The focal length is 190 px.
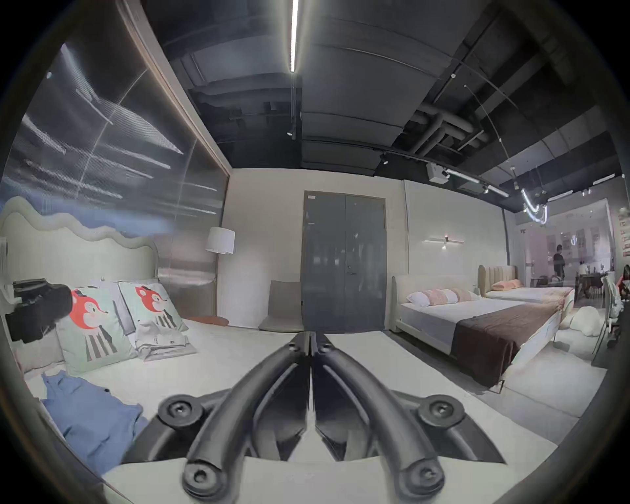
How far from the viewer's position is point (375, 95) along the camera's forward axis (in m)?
1.44

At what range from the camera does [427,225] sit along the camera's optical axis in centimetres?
313.6

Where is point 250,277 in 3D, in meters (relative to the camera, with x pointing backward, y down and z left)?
(-2.809, 0.375, 1.009)

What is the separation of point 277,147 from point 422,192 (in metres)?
2.97

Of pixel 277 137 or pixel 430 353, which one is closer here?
pixel 430 353

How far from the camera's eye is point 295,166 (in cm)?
309.9

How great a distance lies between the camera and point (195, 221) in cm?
208.6

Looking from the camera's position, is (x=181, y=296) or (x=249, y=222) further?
(x=249, y=222)

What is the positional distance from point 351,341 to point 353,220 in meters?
2.27

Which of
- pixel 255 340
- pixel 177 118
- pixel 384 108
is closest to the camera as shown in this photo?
pixel 255 340

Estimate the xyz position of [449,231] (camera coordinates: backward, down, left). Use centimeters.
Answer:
(-315.7, -44.2, -273.5)

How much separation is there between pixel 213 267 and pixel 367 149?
295.6 cm

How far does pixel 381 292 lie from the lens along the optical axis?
2.98 meters

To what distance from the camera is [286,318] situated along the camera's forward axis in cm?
196.0

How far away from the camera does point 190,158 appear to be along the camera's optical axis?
5.703 ft

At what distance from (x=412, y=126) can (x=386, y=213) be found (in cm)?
186.9

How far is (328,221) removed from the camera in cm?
303.0

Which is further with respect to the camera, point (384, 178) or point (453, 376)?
point (384, 178)

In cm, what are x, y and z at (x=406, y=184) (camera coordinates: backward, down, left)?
(-319.8, -133.9, -176.6)

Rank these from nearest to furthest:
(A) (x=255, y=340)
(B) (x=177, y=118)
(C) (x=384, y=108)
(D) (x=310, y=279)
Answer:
(A) (x=255, y=340) < (B) (x=177, y=118) < (C) (x=384, y=108) < (D) (x=310, y=279)

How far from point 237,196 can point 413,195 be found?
3253mm

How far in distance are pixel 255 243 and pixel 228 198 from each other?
3.175 feet

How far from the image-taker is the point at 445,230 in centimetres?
315.4
